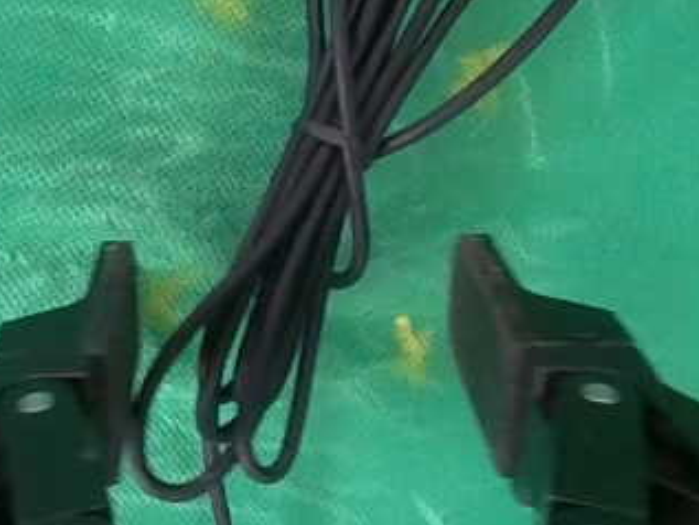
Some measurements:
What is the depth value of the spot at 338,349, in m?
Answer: 0.196
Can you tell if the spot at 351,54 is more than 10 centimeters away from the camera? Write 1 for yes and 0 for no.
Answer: 1
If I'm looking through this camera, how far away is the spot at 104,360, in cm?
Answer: 12.1
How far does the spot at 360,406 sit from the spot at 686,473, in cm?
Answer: 9.4
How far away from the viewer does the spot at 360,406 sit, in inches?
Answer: 7.9
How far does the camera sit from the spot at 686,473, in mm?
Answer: 115
